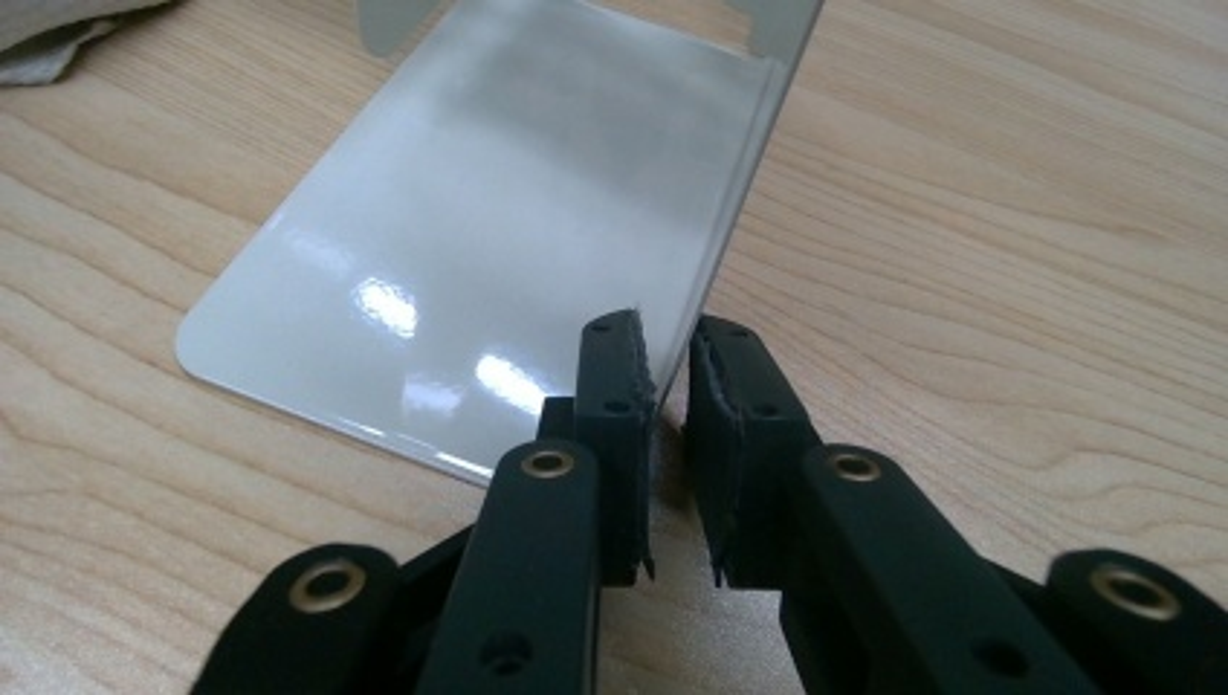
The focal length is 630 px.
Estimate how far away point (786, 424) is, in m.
0.07
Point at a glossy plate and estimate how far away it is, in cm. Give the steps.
Pixel: (516, 201)
Endpoints: (350, 128), (714, 271)
Size in pixels = √((714 − 350)² + (271 − 128)²) = 391 px
Real size ≈ 9.0 cm
Distance = focal length × real size ÷ size in pixels = 630 × 9.0 ÷ 391 = 14.5 cm
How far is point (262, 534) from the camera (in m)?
0.10
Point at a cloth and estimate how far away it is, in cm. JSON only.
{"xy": [56, 36], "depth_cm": 14.7}
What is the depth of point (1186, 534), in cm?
11.4
